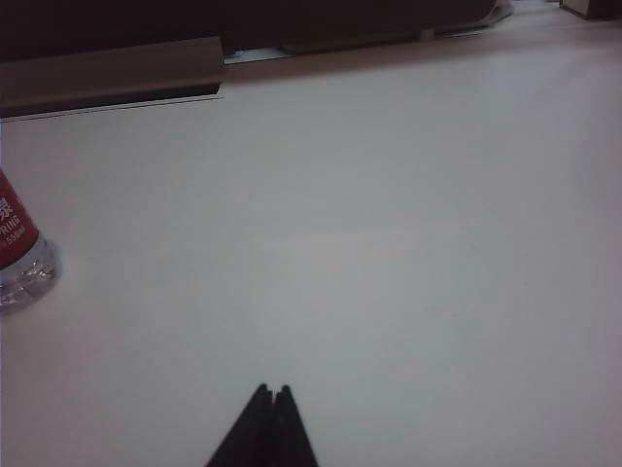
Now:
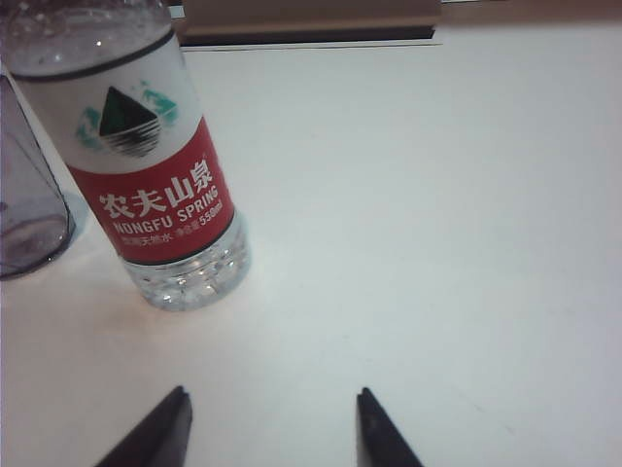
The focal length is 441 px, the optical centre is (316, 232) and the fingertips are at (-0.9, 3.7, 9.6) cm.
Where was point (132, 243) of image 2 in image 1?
out of view
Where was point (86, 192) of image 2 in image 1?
out of view
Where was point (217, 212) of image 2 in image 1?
[21, 234]
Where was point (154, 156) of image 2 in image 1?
out of view
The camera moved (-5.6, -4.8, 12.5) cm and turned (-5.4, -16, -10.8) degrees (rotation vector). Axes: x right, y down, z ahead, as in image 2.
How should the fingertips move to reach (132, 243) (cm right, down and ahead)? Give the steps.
Match in image 1: out of view, so can't triangulate
Estimated depth ≈ 19.9 cm
Right of the camera = (x − centre x) × depth ÷ focal length = (132 − 316) × 19.9 ÷ 441 = -8.3 cm
Down from the camera = (y − centre y) × depth ÷ focal length = (243 − 232) × 19.9 ÷ 441 = 0.5 cm
From the fingertips = (right, down, depth) − fingertips = (-8.3, 0.5, 19.9) − (-0.9, 3.7, 9.6) = (-7.4, -3.2, 10.3) cm
Between the fingers? no
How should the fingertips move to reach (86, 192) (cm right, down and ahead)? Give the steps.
Match in image 1: out of view, so can't triangulate
Estimated depth ≈ 18.7 cm
Right of the camera = (x − centre x) × depth ÷ focal length = (86 − 316) × 18.7 ÷ 441 = -9.8 cm
Down from the camera = (y − centre y) × depth ÷ focal length = (192 − 232) × 18.7 ÷ 441 = -1.7 cm
From the fingertips = (right, down, depth) − fingertips = (-9.8, -1.7, 18.7) − (-0.9, 3.7, 9.6) = (-8.9, -5.4, 9.1) cm
Between the fingers? no
